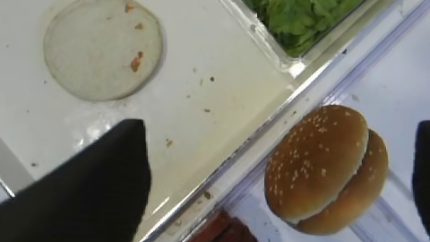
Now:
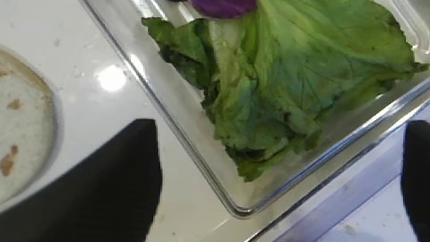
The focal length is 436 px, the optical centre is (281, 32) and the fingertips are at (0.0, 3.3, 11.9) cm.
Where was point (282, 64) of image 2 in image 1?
out of view
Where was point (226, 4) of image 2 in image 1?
out of view
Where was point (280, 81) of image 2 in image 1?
out of view
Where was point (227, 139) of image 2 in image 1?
[277, 27]
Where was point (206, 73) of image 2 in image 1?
out of view
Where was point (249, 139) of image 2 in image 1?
[290, 26]
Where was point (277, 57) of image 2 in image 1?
out of view
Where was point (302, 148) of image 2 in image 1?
[323, 27]
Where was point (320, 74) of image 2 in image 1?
out of view
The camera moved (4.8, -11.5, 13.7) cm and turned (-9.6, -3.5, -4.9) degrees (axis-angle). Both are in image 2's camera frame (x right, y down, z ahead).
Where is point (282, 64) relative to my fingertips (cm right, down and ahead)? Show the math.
Same point in image 1: out of view, so can't triangulate
Depth by eye ≈ 21.0 cm
Right of the camera = (x - centre x) · depth / focal length = (282 - 281) · 21.0 / 436 = 0.0 cm
Down from the camera = (y - centre y) · depth / focal length = (64 - 32) · 21.0 / 436 = 1.5 cm
From the fingertips = (right, down, depth) - fingertips = (0.0, 1.5, 21.0) - (0.0, 3.3, 11.9) = (0.0, -1.8, 9.1) cm
Between the fingers? no
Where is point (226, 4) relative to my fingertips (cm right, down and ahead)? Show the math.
Same point in image 1: out of view, so can't triangulate
Depth by eye ≈ 21.4 cm
Right of the camera = (x - centre x) · depth / focal length = (226 - 281) · 21.4 / 436 = -2.7 cm
Down from the camera = (y - centre y) · depth / focal length = (4 - 32) · 21.4 / 436 = -1.4 cm
From the fingertips = (right, down, depth) - fingertips = (-2.7, -1.4, 21.4) - (0.0, 3.3, 11.9) = (-2.7, -4.7, 9.5) cm
Between the fingers? no
